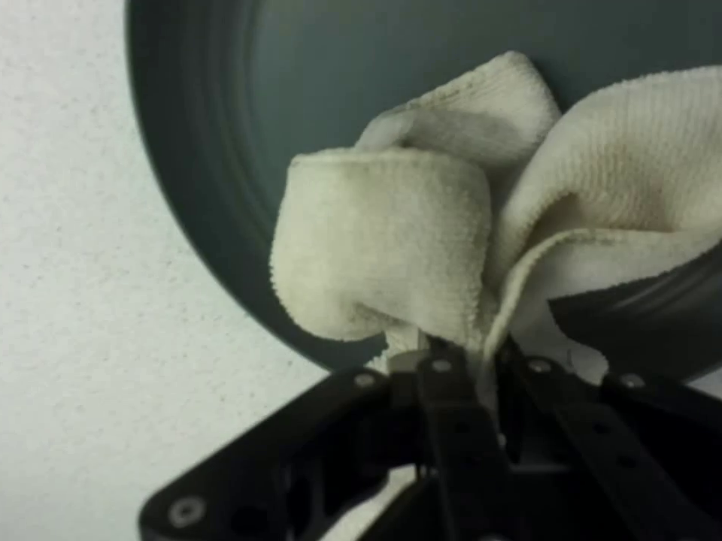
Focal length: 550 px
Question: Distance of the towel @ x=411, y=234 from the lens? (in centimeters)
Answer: 14.8 centimeters

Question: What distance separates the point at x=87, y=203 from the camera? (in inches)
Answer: 11.0 inches

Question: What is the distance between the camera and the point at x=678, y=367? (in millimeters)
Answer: 207 millimeters

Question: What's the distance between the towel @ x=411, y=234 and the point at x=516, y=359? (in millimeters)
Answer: 42 millimeters

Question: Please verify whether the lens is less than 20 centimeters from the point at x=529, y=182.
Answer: Yes

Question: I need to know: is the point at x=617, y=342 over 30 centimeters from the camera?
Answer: No

